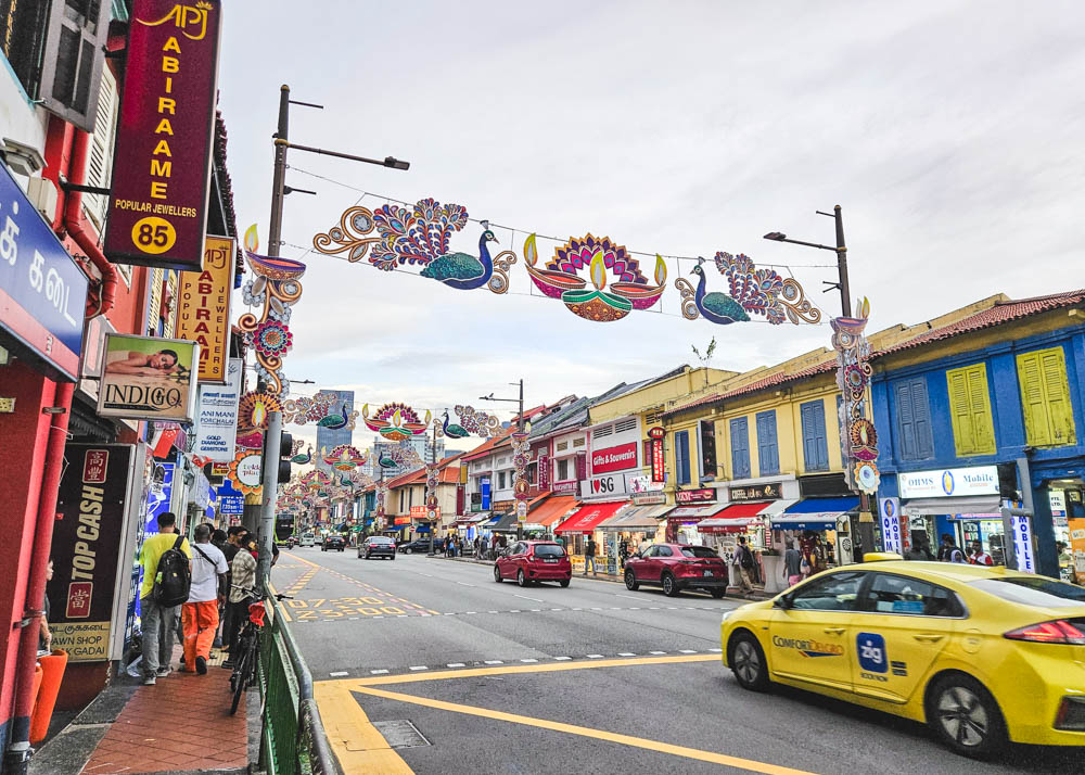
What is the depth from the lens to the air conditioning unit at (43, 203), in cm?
476.6
